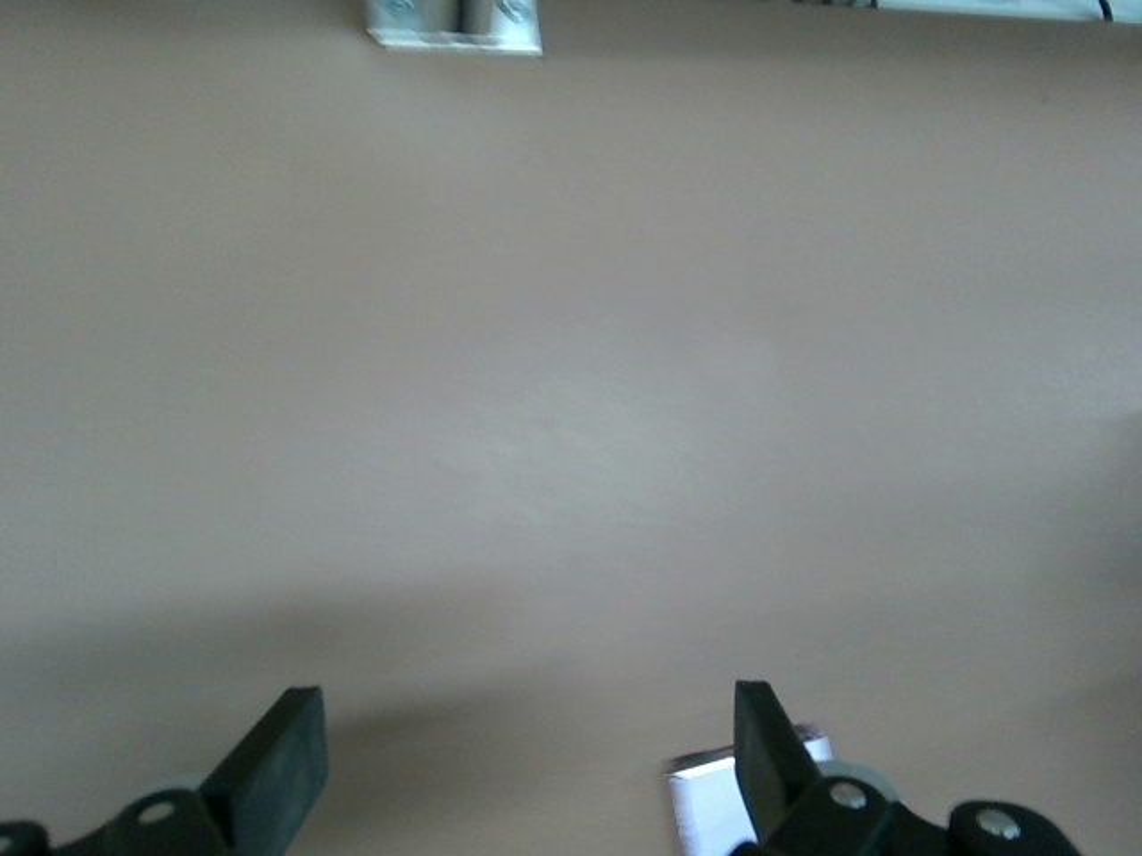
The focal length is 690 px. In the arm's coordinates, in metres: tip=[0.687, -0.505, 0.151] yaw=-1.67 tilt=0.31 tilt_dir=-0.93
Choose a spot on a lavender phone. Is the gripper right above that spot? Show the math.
Lavender phone: at (700, 805)
Spot straight below the gripper: (477, 611)
Offset right in the image: about 0.105 m
Offset up in the image: about -0.095 m
Image right, in the arm's axes = (cos(yaw), sin(yaw)) = (cos(-1.67), sin(-1.67)) = (-0.099, -0.995)
Image up, in the arm's axes = (-sin(yaw), cos(yaw)) = (0.995, -0.099)
Move = offset right * image right + offset up * image up = 0.105 * (-0.099, -0.995) + (-0.095) * (0.995, -0.099) = (-0.105, -0.095) m
Target = tip + move = (0.687, -0.505) + (-0.105, -0.095) = (0.582, -0.600) m
Distance to move = sqrt((-0.105)^2 + (-0.095)^2) = 0.142 m
Lined up (within 0.02 m)? 0.142 >= 0.02, so no
